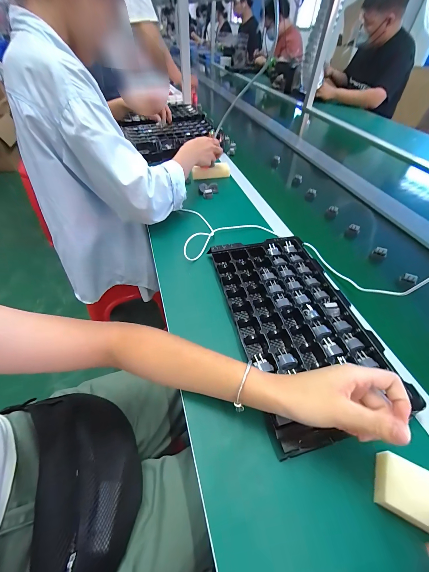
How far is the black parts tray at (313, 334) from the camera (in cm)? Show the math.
Endpoints: (276, 238), (344, 439)
True span: about 36.2 cm
Span in pixels = sqrt((344 - 276)^2 + (439 - 238)^2) = 212 px
Focal length: about 240 px
Distance from the camera = focal length * true span / span in pixels = 240 * 36.2 / 212 = 41.0 cm
